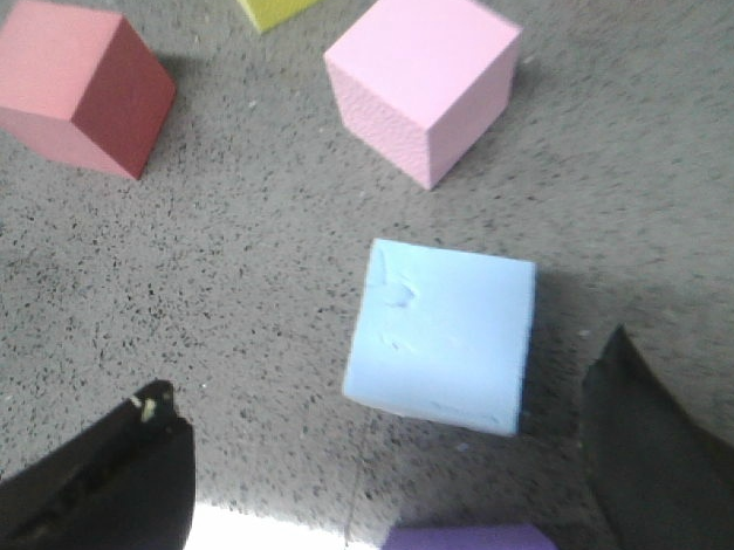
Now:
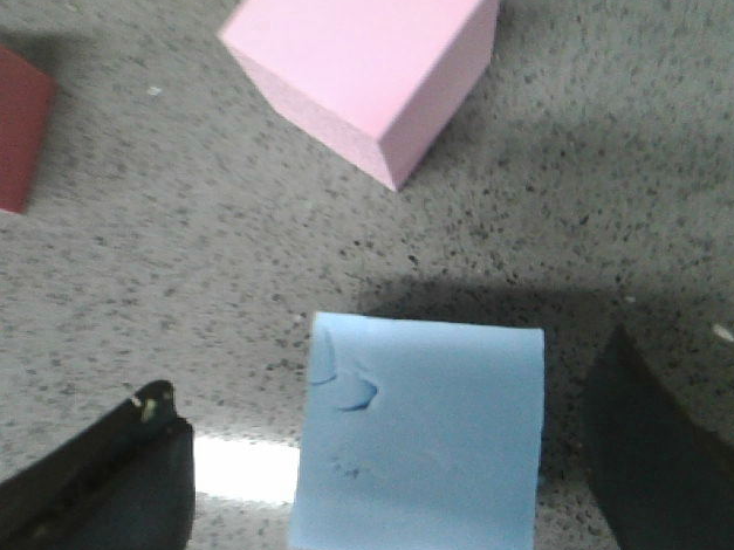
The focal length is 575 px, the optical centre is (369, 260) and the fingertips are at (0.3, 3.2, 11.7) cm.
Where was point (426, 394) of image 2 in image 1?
[449, 299]
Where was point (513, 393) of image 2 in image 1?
[509, 301]
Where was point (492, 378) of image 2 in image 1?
[495, 291]
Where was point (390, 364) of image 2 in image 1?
[425, 277]
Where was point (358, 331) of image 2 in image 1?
[404, 254]
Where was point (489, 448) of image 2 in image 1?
[491, 336]
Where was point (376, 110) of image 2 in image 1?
[429, 109]
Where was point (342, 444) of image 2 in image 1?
[387, 327]
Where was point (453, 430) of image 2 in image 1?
[466, 323]
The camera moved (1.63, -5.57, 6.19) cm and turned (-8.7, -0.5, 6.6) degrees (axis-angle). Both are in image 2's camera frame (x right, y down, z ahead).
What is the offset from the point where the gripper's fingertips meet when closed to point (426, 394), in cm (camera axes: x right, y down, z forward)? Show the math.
Same point in image 1: (449, 299)
Lens distortion: small
Without the rotation = (449, 299) rotated by (8.7, 0.5, -6.6) degrees = (453, 202)
Parallax in y = 202 − 394 = -192 px
Pixels from centre = 202 − 260 = -58 px
Depth = (focal length × move down − pixels from centre × move ahead) ÷ parallax = (575 × (-5.57) − (-58) × 6.19) ÷ (-192) = (-3202.75 − (-359.02)) ÷ (-192) = -2843.73 ÷ (-192) = 14.8 cm
Right of the camera = (x − centre x) × depth ÷ focal length = (426 − 369) × 14.8 ÷ 575 = 1.5 cm
Down from the camera = (y − centre y) × depth ÷ focal length = (394 − 260) × 14.8 ÷ 575 = 3.4 cm
From the fingertips = (right, down, depth) − fingertips = (1.5, 3.4, 14.8) − (0.3, 3.2, 11.7) = (1.2, 0.2, 3.1) cm
If I closed now, would that point be between the fingertips? no
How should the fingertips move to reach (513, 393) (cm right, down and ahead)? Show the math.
Same point in image 1: (509, 301)
Lens distortion: small
Without the rotation = (509, 301) rotated by (8.7, 0.5, -6.6) degrees = (513, 197)
Parallax in y = 197 − 393 = -196 px
Pixels from centre = 197 − 260 = -63 px
Depth = (focal length × move down − pixels from centre × move ahead) ÷ parallax = (575 × (-5.57) − (-63) × 6.19) ÷ (-196) = (-3202.75 − (-389.97)) ÷ (-196) = -2812.78 ÷ (-196) = 14.4 cm
Right of the camera = (x − centre x) × depth ÷ focal length = (513 − 369) × 14.4 ÷ 575 = 3.6 cm
Down from the camera = (y − centre y) × depth ÷ focal length = (393 − 260) × 14.4 ÷ 575 = 3.3 cm
From the fingertips = (right, down, depth) − fingertips = (3.6, 3.3, 14.4) − (0.3, 3.2, 11.7) = (3.3, 0.1, 2.7) cm
If I closed now, would that point be between the fingertips? no
